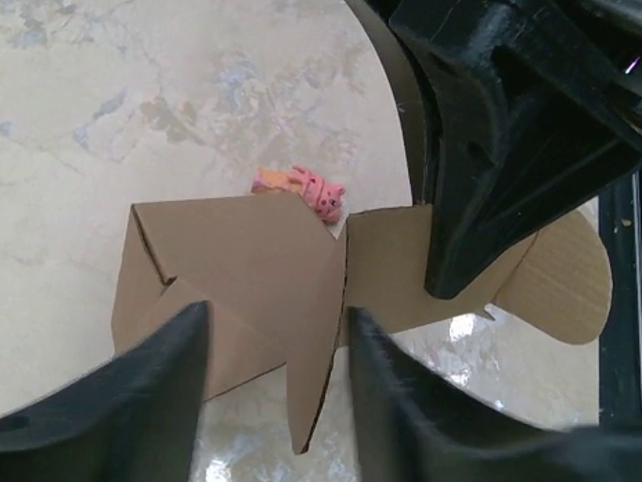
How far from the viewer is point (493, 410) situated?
0.268 ft

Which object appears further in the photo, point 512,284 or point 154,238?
point 154,238

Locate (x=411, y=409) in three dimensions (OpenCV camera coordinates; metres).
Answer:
(0.013, 0.025, 0.080)

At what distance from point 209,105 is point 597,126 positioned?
398mm

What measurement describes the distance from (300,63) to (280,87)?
3.8 cm

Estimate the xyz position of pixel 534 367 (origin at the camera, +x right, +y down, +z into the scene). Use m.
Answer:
(0.157, 0.093, 0.401)

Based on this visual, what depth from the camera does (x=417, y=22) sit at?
10.2 cm

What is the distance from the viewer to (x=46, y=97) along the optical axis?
0.480m

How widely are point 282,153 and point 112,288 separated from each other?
0.593 ft

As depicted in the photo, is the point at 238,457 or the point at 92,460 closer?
the point at 92,460

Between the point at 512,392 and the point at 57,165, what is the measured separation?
404mm

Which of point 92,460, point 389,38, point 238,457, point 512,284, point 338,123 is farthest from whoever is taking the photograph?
point 338,123

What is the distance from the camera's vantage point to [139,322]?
276mm

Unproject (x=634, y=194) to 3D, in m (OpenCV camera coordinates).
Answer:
(0.280, -0.042, 0.484)

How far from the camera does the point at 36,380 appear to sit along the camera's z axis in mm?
369

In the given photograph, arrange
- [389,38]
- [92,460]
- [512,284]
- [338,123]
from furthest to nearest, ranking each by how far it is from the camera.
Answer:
1. [338,123]
2. [512,284]
3. [389,38]
4. [92,460]

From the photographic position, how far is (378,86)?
0.514 metres

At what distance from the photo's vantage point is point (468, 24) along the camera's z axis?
0.312 feet

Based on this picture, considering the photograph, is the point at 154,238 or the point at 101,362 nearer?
the point at 154,238

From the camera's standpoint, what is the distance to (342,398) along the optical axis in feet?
1.246

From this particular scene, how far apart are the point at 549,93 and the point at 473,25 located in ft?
0.139

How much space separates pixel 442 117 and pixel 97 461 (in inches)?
4.12

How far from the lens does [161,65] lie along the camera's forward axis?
0.506 metres
